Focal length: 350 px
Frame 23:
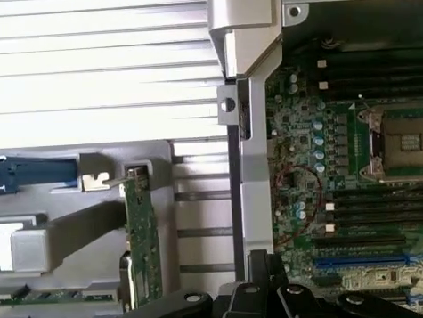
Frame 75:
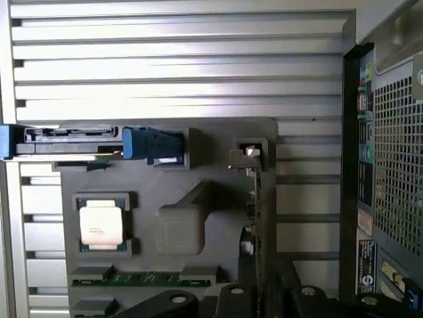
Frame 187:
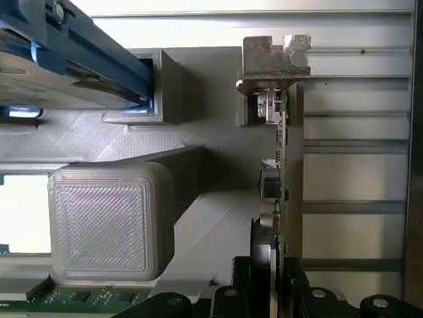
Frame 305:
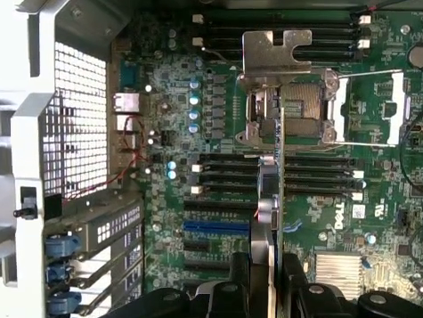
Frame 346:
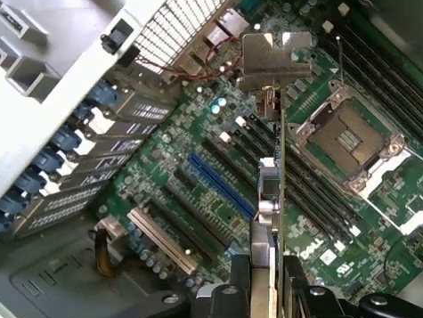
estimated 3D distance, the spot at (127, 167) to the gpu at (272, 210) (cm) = 24
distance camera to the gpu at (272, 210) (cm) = 15
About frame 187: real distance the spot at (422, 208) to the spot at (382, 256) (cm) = 4
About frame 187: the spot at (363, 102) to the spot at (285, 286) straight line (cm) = 14
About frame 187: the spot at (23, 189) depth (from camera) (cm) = 22
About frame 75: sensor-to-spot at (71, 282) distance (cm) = 34
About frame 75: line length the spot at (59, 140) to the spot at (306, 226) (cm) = 24
